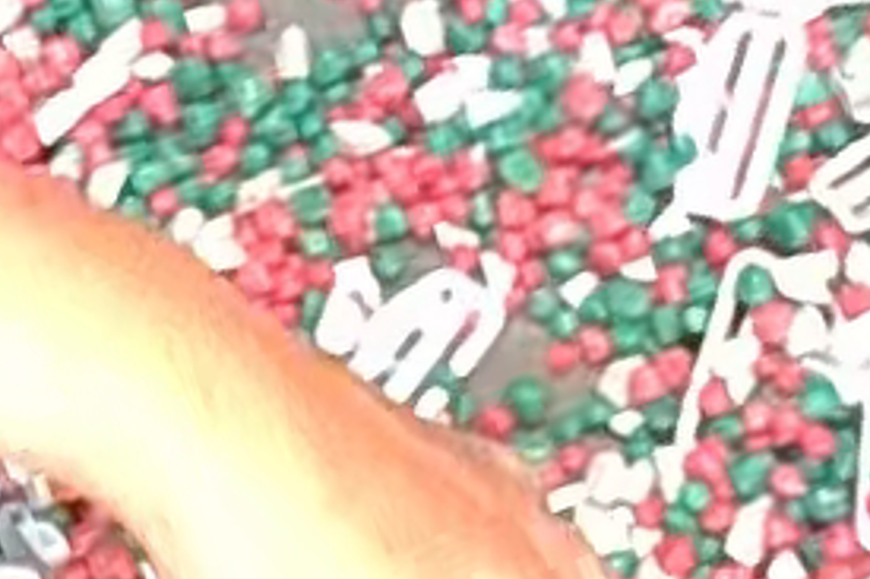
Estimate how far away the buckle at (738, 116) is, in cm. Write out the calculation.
Opposite edges: (763, 14), (705, 216)
Actual size ≈ 5.7 cm
Size in the image = √((763 - 705)² + (216 - 14)²) = 210 px
Focal length ≈ 1880 px
Distance = focal length × actual size / size in the image = 1880 × 5.7 / 210 = 51.0 cm
